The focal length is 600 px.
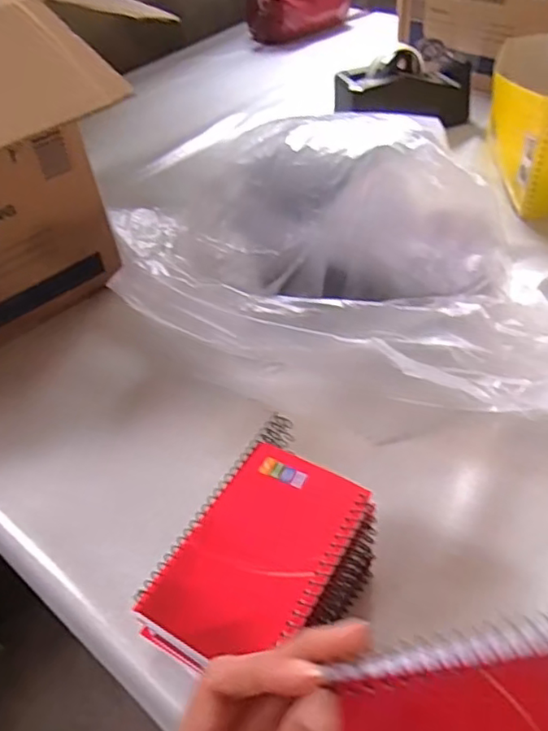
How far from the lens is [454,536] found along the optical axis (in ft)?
1.463

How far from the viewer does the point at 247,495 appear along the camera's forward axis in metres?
0.382

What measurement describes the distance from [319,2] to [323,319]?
0.992m

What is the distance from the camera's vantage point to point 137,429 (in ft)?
1.825

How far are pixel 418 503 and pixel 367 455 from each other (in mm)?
58

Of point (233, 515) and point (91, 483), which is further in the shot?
point (91, 483)

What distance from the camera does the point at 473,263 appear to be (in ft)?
1.758

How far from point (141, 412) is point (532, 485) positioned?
34.6cm

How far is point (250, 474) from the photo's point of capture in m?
0.393

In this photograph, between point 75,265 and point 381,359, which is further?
point 75,265

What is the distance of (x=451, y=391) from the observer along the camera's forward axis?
42.7 cm

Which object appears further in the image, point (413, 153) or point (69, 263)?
point (69, 263)

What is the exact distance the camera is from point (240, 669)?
0.216 metres

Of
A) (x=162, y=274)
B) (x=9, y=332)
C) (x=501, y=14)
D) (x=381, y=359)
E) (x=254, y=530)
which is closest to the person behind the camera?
(x=254, y=530)

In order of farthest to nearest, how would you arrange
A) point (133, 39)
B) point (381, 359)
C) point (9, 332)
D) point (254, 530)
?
1. point (133, 39)
2. point (9, 332)
3. point (381, 359)
4. point (254, 530)

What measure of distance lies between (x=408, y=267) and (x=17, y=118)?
1.128 ft

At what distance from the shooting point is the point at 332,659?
0.224m

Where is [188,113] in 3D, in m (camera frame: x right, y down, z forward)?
(-0.140, -0.411, 0.961)

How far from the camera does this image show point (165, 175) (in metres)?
0.843

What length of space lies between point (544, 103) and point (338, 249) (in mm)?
323

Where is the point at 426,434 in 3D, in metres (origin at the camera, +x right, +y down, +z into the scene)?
(0.132, 0.059, 0.513)

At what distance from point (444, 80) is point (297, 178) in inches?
18.97

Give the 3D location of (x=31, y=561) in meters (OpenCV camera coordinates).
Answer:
(-0.187, 0.151, 0.466)
